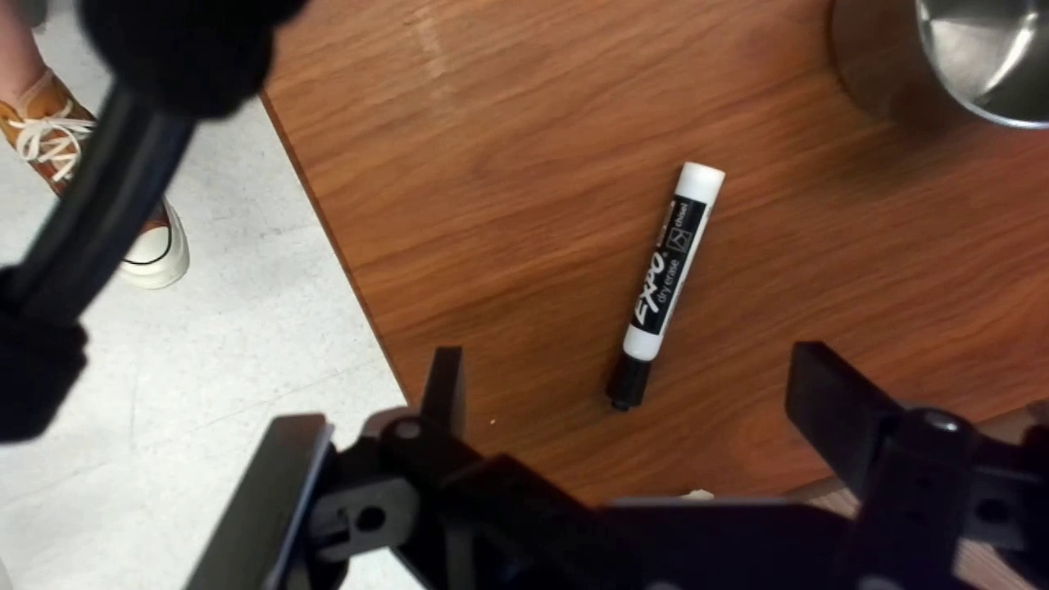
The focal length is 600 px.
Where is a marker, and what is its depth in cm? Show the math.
Location: (701, 179)
Opposite edges: (616, 408), (705, 166)
Span in the image = sqrt((705 - 616)**2 + (408 - 166)**2) = 258 px
Real span ~ 12.3 cm
Depth = focal length * real span / span in the image = 600 * 12.3 / 258 = 28.6 cm
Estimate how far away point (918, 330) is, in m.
0.30
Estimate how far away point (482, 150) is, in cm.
28.1
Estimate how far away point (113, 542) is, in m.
1.22
